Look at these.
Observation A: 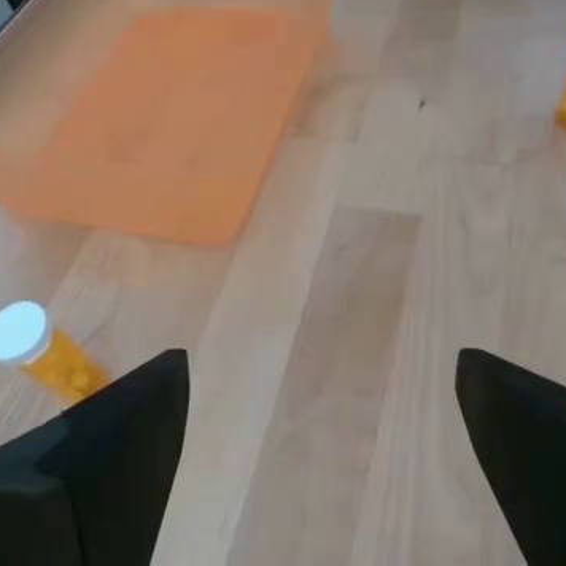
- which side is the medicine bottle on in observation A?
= left
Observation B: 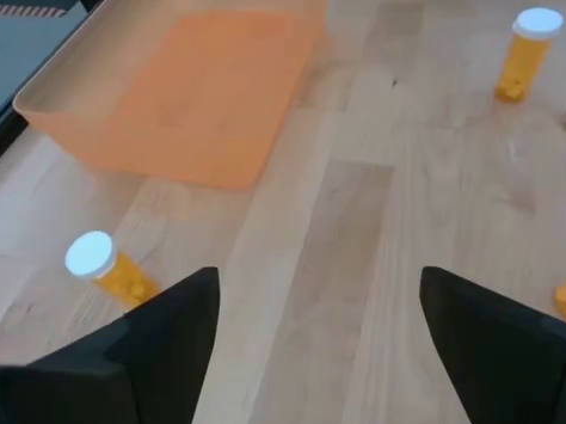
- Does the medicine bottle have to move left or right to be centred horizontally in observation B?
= right
